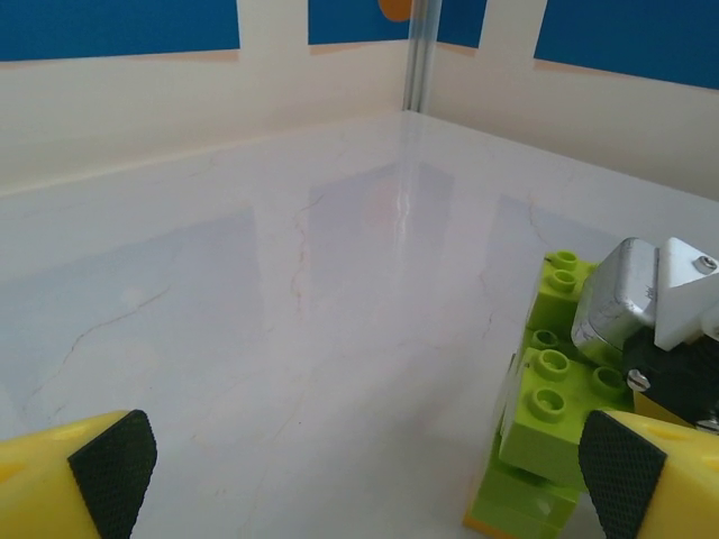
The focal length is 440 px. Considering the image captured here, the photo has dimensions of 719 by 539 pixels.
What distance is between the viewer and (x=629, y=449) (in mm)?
78

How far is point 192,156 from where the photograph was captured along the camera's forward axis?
23.66 inches

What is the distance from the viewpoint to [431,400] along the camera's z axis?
27.3 cm

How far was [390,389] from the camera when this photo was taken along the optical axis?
279mm

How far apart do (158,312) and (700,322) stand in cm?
32.1

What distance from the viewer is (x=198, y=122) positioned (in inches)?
25.30

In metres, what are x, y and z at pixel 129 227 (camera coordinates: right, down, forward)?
(-0.227, -0.041, 0.433)

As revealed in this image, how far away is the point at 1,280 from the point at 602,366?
0.423 metres

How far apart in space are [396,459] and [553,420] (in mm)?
124

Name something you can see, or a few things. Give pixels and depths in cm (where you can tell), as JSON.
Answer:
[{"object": "green toy block", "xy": [552, 417], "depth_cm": 13.5}, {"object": "orange brick", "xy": [490, 530]}]

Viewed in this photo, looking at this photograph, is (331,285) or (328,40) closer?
(331,285)

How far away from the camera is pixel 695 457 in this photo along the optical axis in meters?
0.069

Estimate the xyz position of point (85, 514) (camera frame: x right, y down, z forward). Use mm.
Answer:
(-46, 41, 73)

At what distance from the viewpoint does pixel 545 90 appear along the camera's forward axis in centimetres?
74.5

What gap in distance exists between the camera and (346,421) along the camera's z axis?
10.13 inches

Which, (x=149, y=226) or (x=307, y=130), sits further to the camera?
(x=307, y=130)

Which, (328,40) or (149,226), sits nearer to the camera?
(149,226)
